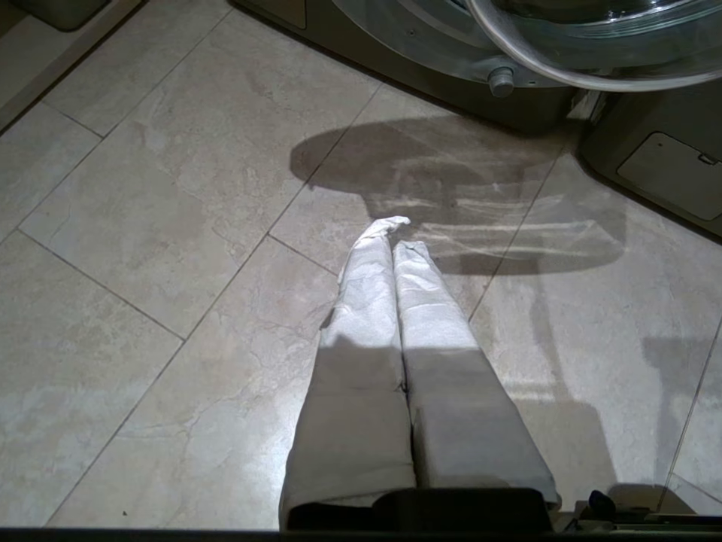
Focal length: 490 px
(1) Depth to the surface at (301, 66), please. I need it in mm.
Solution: Maybe 904 mm.
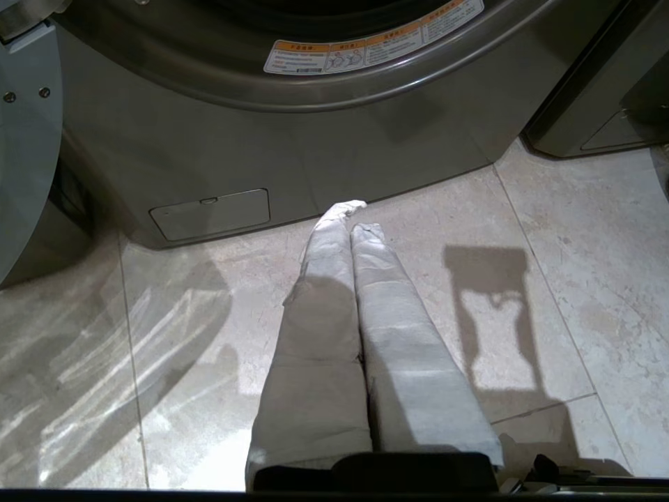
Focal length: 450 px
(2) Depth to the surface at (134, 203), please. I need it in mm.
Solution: Maybe 569 mm.
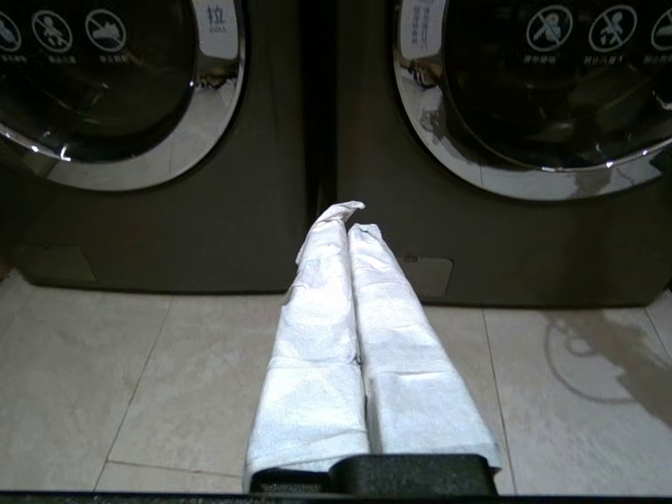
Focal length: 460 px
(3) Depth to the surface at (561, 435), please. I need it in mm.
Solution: Maybe 796 mm.
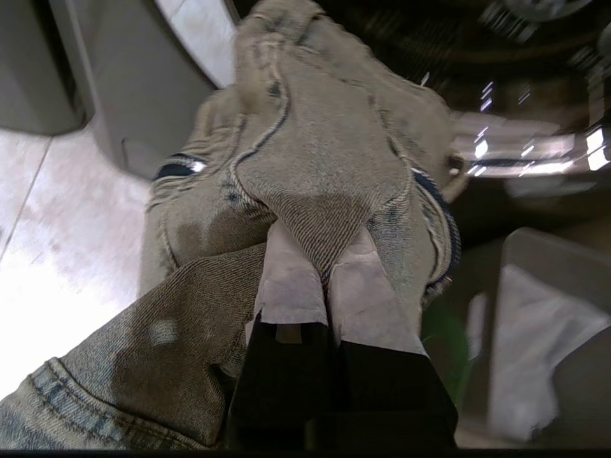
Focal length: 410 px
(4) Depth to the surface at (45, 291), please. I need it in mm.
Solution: Maybe 596 mm.
